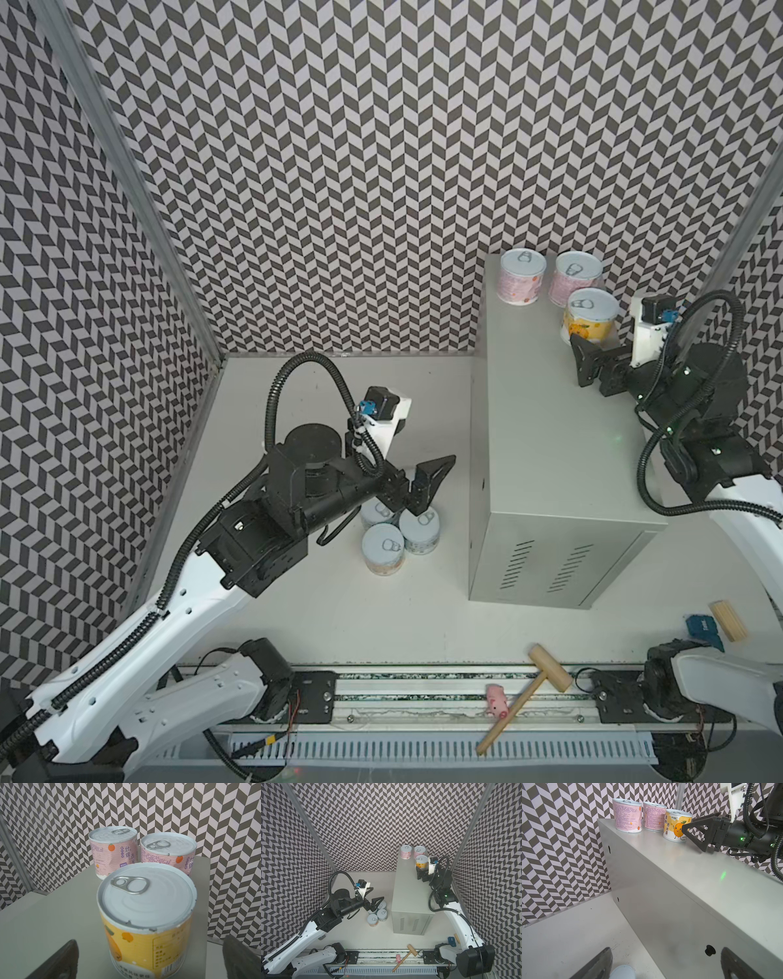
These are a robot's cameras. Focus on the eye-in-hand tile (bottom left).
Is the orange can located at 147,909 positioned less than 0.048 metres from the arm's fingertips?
Yes.

